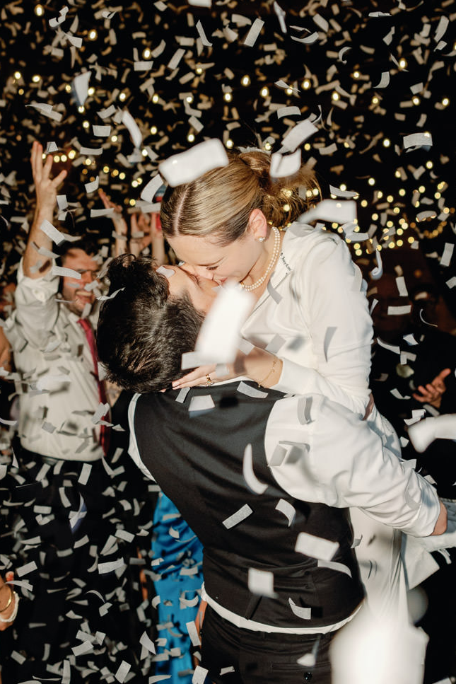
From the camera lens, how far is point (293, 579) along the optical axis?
5.34 ft

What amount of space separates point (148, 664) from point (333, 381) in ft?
7.47

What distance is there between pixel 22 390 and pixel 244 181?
1.71 meters

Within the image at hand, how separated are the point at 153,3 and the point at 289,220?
2964 mm

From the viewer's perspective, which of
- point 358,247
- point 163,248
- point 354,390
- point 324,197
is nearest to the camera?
point 354,390

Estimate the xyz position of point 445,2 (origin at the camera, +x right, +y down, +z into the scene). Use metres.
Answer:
(1.38, -2.15, 4.88)

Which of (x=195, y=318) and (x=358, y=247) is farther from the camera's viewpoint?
(x=358, y=247)

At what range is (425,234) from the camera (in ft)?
30.1

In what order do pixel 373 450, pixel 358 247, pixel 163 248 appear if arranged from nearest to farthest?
1. pixel 373 450
2. pixel 163 248
3. pixel 358 247

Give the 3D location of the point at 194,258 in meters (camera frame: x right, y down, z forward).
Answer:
(-0.09, -0.22, 2.06)

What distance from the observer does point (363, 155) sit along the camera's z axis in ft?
30.1

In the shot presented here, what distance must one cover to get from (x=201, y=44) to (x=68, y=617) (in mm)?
3437

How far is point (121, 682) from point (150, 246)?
215cm

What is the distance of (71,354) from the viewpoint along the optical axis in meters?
3.35

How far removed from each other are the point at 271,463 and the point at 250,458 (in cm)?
5

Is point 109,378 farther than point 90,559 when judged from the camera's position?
No

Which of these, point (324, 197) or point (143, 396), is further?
point (324, 197)

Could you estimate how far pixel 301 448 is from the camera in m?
1.42

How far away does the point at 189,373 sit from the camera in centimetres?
157

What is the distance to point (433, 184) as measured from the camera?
8.98m

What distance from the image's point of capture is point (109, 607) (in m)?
3.54

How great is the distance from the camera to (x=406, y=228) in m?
9.38

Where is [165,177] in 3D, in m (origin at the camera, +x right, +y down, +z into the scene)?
(-0.17, -0.46, 2.14)
